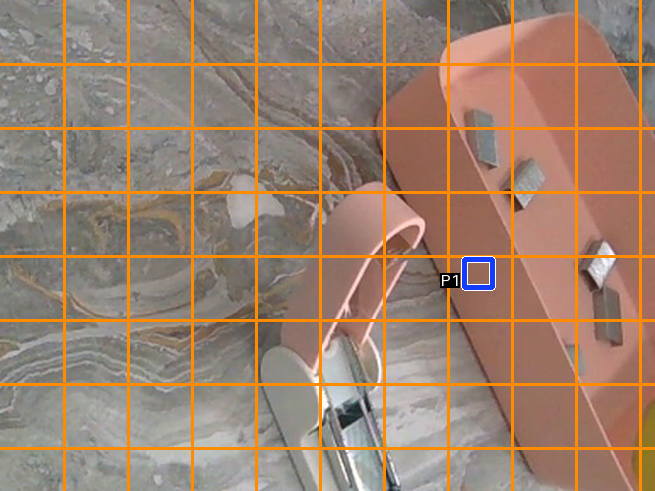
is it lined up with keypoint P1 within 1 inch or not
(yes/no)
No.
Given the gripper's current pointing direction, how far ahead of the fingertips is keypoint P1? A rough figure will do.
5 inches ahead.
